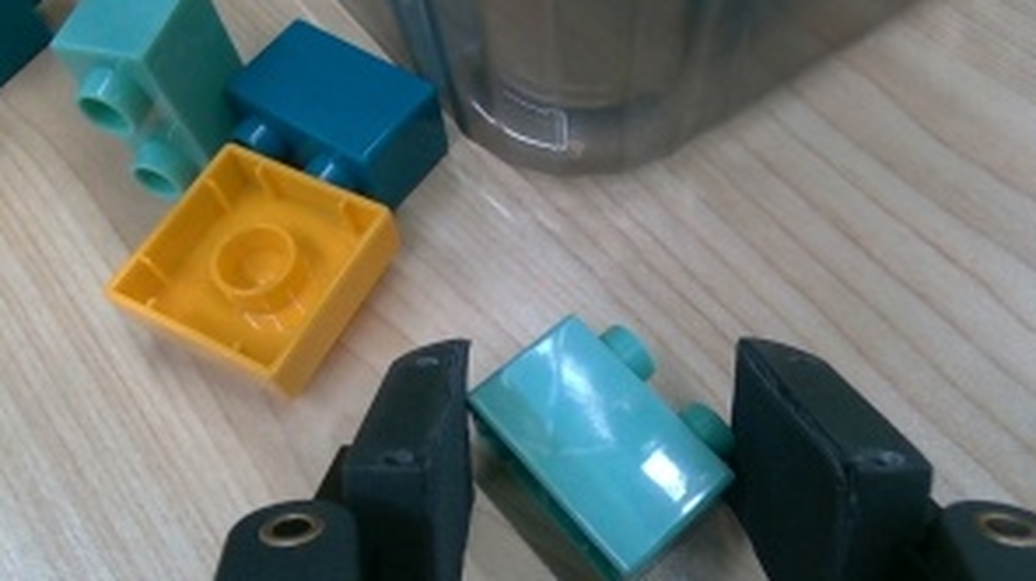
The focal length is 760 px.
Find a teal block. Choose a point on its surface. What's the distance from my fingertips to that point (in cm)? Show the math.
Where the fingertips would meet: at (600, 401), depth ≈ 11.2 cm
Teal block: at (141, 47), depth ≈ 10.9 cm
Ahead = object depth - fingertip depth = 10.9 - 11.2 = -0.3 cm
Right of the fingertips ≈ -6.6 cm
Down from the fingertips ≈ -5.1 cm
Distance = √(ahead² + right² + down²) = √((-0.3)² + (-6.6)² + (-5.1)²) = 8.3 cm
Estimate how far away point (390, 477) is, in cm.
6.6
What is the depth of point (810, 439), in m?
0.07
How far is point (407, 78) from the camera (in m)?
0.12
